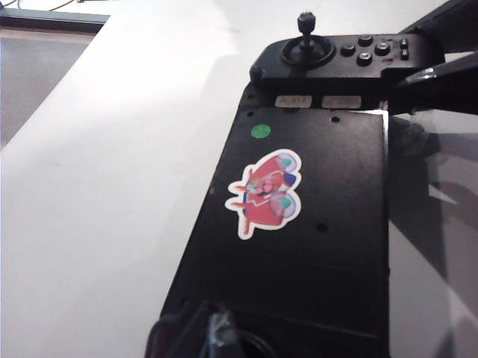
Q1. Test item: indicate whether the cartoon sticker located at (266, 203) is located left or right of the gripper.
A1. Looks like right.

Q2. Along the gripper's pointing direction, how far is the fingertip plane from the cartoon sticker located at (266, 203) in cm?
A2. About 6.1 cm along the axis.

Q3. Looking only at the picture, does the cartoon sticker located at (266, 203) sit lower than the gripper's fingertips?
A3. No.

